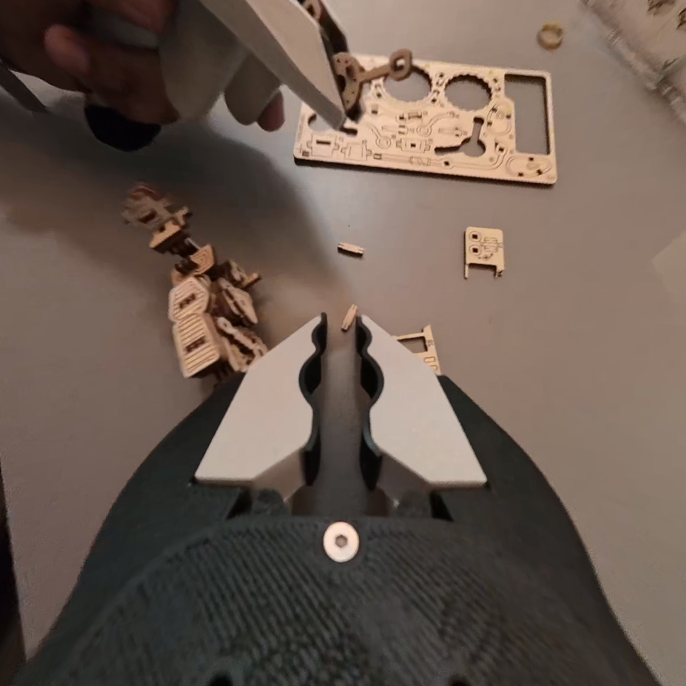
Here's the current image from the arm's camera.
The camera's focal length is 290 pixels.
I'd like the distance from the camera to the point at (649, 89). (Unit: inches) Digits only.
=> 7.9
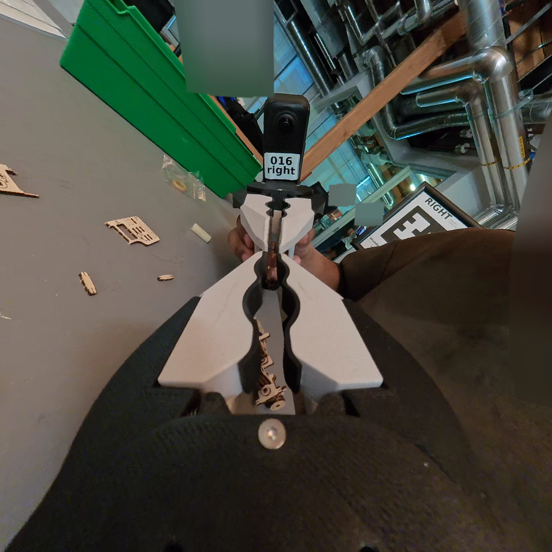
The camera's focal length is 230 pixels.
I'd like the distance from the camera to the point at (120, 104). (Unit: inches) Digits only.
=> 12.5
